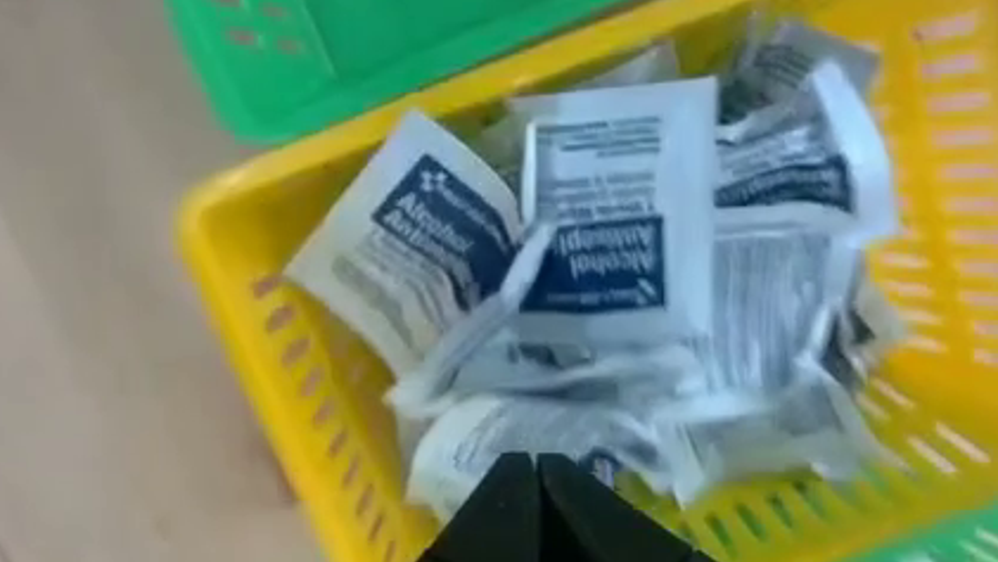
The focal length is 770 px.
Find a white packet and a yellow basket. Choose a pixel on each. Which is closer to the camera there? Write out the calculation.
White packet: pixel (404, 259), depth ≈ 14.7 cm
Yellow basket: pixel (984, 401), depth ≈ 17.4 cm
Depths: 14.7 < 17.4
Answer: white packet
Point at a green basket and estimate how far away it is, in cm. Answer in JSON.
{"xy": [325, 24], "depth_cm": 17.8}
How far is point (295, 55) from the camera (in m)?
0.159
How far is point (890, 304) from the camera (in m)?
0.193
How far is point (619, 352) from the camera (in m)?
0.147
